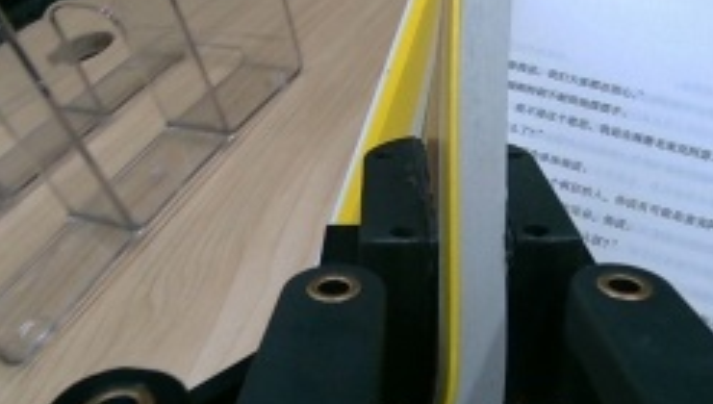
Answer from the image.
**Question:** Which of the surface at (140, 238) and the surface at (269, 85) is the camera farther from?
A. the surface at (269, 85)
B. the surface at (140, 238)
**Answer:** A

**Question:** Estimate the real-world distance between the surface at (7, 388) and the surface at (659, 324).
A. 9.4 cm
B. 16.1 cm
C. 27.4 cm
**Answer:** C

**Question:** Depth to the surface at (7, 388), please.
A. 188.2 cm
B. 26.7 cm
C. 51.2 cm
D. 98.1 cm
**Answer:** B

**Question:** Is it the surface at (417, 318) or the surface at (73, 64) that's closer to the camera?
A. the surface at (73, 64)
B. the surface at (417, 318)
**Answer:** B

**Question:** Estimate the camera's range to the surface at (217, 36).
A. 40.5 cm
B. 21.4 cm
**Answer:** A

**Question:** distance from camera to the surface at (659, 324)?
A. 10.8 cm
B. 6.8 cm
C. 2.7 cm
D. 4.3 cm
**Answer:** B

